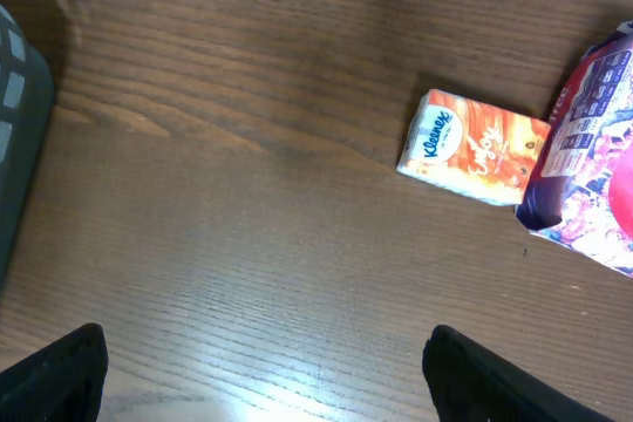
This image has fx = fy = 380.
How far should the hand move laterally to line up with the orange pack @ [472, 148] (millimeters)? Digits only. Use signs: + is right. +128
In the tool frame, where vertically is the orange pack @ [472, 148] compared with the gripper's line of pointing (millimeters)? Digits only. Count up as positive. +6
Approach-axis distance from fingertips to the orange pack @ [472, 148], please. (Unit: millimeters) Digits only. 152
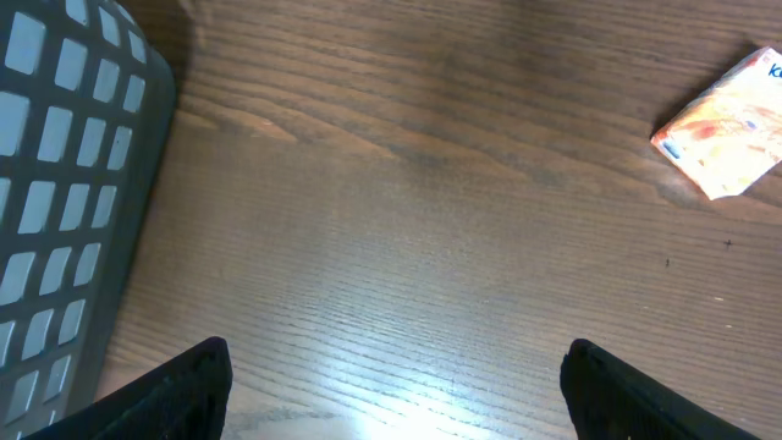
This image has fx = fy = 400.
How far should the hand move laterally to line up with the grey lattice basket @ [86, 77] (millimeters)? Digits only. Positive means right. -155
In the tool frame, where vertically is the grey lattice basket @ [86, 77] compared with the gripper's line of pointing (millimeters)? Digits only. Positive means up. +50
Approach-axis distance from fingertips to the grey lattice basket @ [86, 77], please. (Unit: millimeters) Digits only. 139
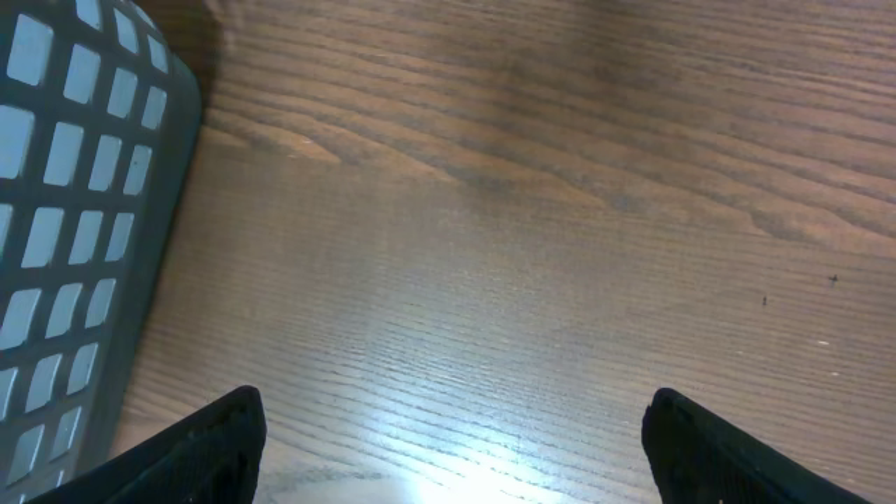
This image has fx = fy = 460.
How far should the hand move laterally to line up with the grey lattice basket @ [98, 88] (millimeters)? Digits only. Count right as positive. -155
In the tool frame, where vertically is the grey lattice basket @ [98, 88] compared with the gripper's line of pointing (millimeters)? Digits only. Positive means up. +50
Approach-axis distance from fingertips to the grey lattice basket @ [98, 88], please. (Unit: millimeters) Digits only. 139
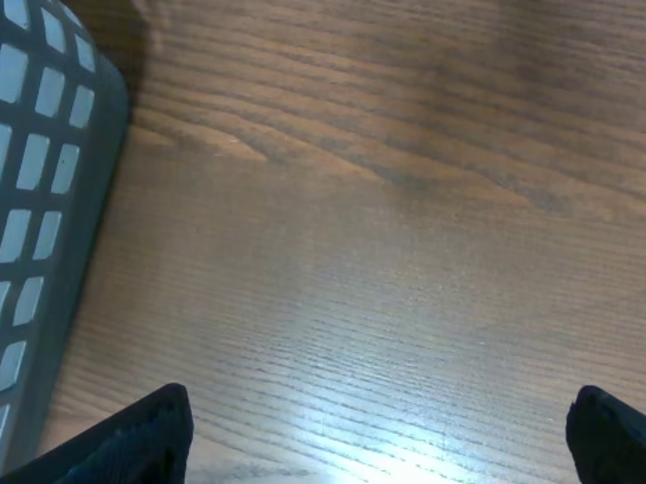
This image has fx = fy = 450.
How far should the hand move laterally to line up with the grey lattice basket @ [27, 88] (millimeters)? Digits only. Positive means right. -155
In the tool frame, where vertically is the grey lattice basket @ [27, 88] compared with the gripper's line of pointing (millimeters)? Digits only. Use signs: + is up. +50
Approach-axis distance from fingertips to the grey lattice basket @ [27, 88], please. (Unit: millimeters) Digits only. 139
